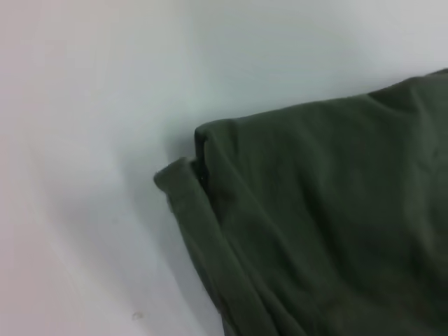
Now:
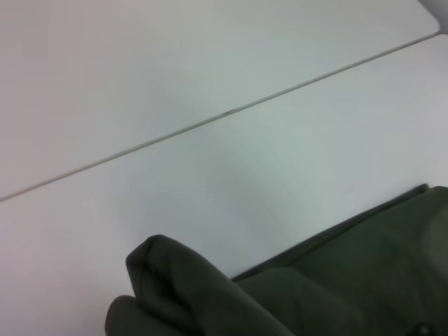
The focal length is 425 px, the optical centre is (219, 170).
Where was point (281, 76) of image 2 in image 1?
out of view
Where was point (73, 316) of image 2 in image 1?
[229, 70]
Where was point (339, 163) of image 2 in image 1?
out of view
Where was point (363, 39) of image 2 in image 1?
out of view
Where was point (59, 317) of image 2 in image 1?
[211, 67]
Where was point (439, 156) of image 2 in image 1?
out of view
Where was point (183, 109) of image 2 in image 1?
out of view
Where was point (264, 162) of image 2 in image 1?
out of view
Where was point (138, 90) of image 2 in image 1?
out of view
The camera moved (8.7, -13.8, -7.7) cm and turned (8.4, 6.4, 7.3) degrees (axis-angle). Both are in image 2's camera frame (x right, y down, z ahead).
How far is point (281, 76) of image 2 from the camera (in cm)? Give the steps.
In image 1: out of view, so can't triangulate
Depth by eye ≈ 55.1 cm
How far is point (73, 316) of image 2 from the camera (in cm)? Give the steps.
In image 1: (229, 70)
Lens distortion: small
Without the rotation = (229, 70) rotated by (-8.4, -6.4, -7.3) degrees = (173, 136)
Disparity in y = 136 - 316 = -180 px
Pixels from centre = 136 - 170 = -34 px
Depth = (focal length * move down - pixels from centre * move ahead) / disparity = (425 * (-13.8) - (-34) * (-7.7)) / (-180) = (-5865 - 261.8) / (-180) = -6126.8 / (-180) = 34.0 cm
